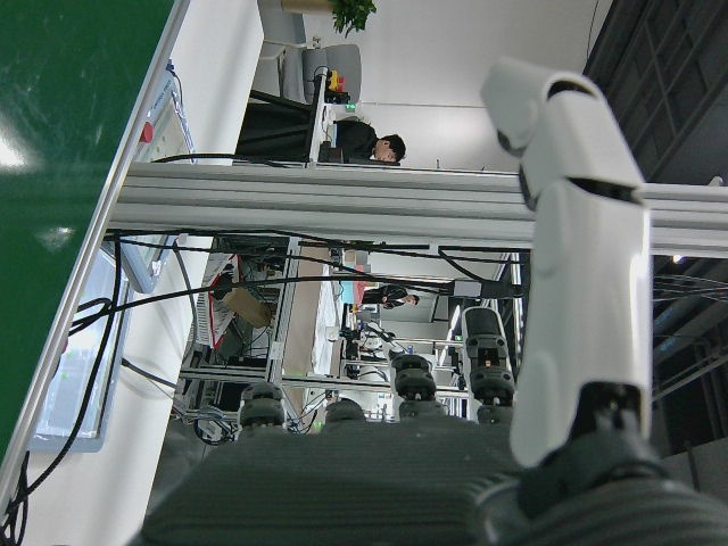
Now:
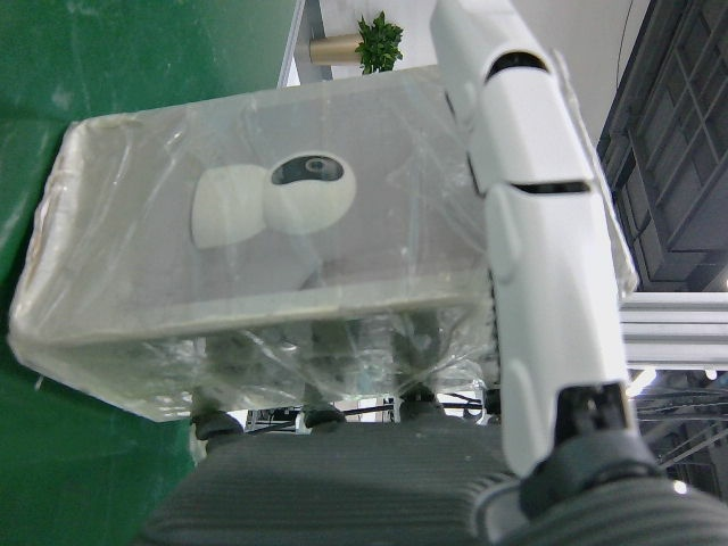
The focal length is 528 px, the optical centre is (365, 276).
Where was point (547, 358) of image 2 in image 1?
moved
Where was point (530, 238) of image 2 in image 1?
moved
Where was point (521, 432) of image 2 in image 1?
on the gripper
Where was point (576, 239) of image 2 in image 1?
moved
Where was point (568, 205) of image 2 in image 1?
moved
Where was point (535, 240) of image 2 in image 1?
moved
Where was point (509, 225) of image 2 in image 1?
moved
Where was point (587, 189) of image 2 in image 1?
moved
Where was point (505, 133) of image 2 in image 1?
moved
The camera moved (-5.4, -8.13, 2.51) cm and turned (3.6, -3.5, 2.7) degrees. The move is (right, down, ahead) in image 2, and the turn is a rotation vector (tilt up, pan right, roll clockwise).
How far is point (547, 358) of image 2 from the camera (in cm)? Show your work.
In image 1: it moved, so can't triangulate
Estimated depth ≈ 9.0 cm
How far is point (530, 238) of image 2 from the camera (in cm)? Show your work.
In image 1: it moved, so can't triangulate
Estimated depth ≈ 9.6 cm
